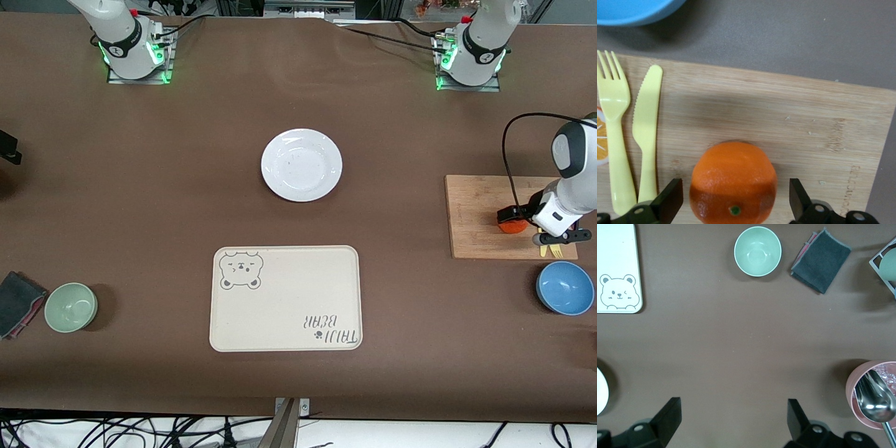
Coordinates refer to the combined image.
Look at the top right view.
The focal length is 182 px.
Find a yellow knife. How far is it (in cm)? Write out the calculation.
Pixel: (646, 135)
Opposite edges: (632, 133), (656, 134)
Size in pixels = sqrt((656 - 632)**2 + (134 - 133)**2) = 24 px
Actual size ~ 2.2 cm
Depth = focal length * actual size / size in pixels = 182 * 2.2 / 24 = 16.7 cm
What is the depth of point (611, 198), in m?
0.18
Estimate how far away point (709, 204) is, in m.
0.13
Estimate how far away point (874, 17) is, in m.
0.18
